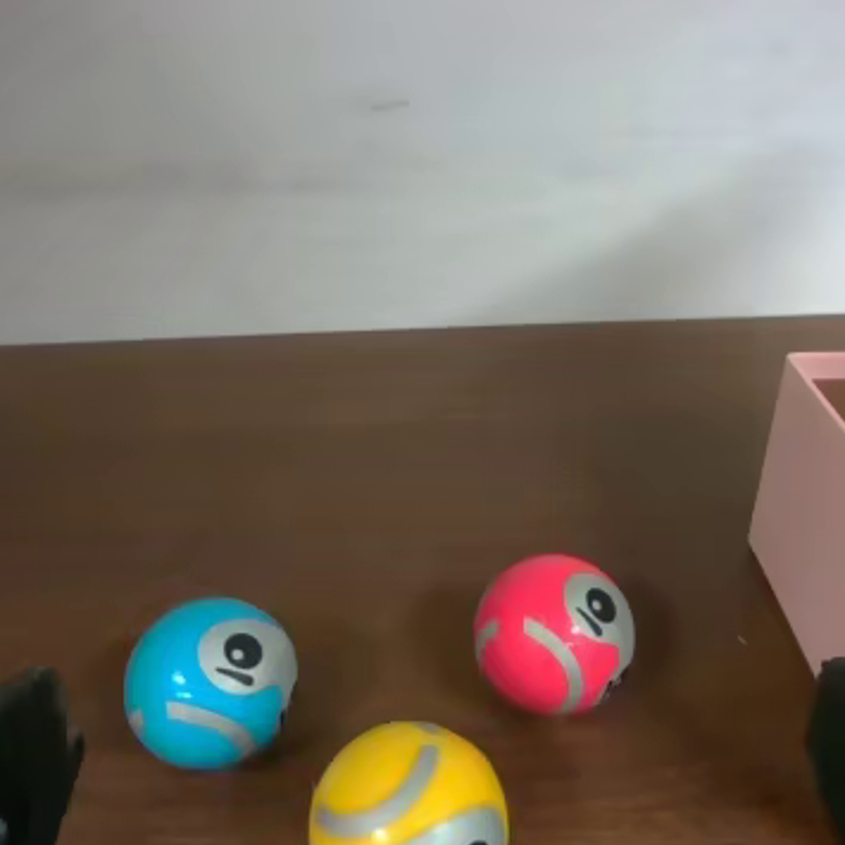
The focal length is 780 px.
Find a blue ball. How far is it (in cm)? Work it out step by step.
Pixel: (213, 670)
Edge pixels: (181, 764), (236, 600)
Size in pixels = √((236 − 181)² + (764 − 600)²) = 173 px
True size ≈ 5.6 cm
Depth = focal length × true size ÷ size in pixels = 780 × 5.6 ÷ 173 = 25.2 cm
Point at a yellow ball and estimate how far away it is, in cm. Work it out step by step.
Pixel: (408, 800)
Edge pixels: (315, 790), (501, 790)
Size in pixels = 501 − 315 = 186 px
True size ≈ 5.3 cm
Depth = focal length × true size ÷ size in pixels = 780 × 5.3 ÷ 186 = 22.2 cm
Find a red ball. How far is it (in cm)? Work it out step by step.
Pixel: (555, 634)
Edge pixels: (498, 577), (610, 690)
Size in pixels = √((610 − 498)² + (690 − 577)²) = 159 px
True size ≈ 5.6 cm
Depth = focal length × true size ÷ size in pixels = 780 × 5.6 ÷ 159 = 27.5 cm
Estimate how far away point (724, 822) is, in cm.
26.0
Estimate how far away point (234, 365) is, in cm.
58.0
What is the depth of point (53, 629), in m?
0.349
